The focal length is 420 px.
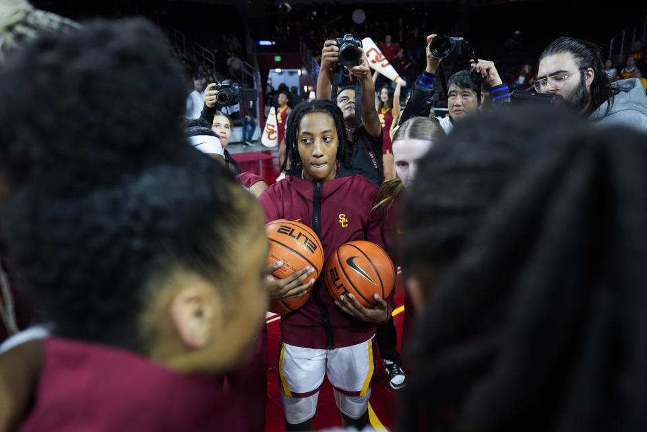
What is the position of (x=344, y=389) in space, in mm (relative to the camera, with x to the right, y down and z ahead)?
(103, 844, 2031)

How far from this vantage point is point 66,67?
0.56 m

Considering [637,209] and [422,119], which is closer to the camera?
[637,209]

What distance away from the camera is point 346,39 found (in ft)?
8.41

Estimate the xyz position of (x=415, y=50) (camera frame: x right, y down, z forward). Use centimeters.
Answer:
(358, -641, 1625)

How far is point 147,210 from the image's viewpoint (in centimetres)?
61

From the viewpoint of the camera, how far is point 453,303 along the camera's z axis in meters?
0.52

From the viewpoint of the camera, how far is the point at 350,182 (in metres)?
2.14

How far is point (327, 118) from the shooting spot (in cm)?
218

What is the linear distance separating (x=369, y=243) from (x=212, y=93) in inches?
71.0

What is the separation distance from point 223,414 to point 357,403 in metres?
1.52

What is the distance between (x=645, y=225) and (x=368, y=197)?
1727 mm

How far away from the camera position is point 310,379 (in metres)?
2.01

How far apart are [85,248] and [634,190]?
68 cm

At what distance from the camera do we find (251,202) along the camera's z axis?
0.83m

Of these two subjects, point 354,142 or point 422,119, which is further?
point 354,142

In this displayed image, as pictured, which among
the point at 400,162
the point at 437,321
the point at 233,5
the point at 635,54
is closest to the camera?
the point at 437,321

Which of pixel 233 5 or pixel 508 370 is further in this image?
pixel 233 5

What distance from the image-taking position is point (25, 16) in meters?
0.87

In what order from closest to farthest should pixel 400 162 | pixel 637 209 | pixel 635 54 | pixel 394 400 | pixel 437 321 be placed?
pixel 637 209
pixel 437 321
pixel 400 162
pixel 394 400
pixel 635 54

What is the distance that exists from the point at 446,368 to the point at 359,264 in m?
1.32

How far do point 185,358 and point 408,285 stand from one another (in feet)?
1.28

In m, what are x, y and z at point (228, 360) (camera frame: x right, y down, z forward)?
(-0.17, 0.25, 0.73)
